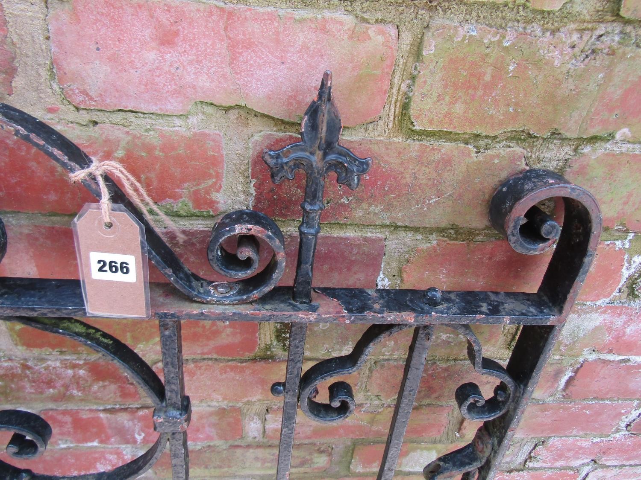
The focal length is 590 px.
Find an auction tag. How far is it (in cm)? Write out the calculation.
Location: (113, 262)
Edges: (98, 203), (124, 316)
Apparent span = sqrt((124 - 98)^2 + (316 - 203)^2) = 116 px
Real span: about 7.6 cm
Depth = focal length * real span / apparent span = 590 * 7.6 / 116 = 38.7 cm
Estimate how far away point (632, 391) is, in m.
0.633
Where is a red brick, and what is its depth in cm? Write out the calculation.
Location: (395, 183)
Edges: (255, 187), (524, 167)
Apparent span = sqrt((524 - 255)^2 + (187 - 167)^2) = 270 px
Real span: about 22.3 cm
Depth = focal length * real span / apparent span = 590 * 22.3 / 270 = 48.7 cm
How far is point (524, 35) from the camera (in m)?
0.443
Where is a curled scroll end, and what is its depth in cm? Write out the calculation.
Location: (532, 217)
Edges: (489, 211), (598, 208)
Apparent span = sqrt((598 - 489)^2 + (211 - 208)^2) = 109 px
Real span: about 8.3 cm
Depth = focal length * real span / apparent span = 590 * 8.3 / 109 = 44.9 cm
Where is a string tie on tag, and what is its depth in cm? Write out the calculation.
Location: (129, 190)
Edges: (83, 168), (184, 236)
Apparent span = sqrt((184 - 83)^2 + (236 - 168)^2) = 122 px
Real span: about 8.0 cm
Depth = focal length * real span / apparent span = 590 * 8.0 / 122 = 38.7 cm
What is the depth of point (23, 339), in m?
0.541
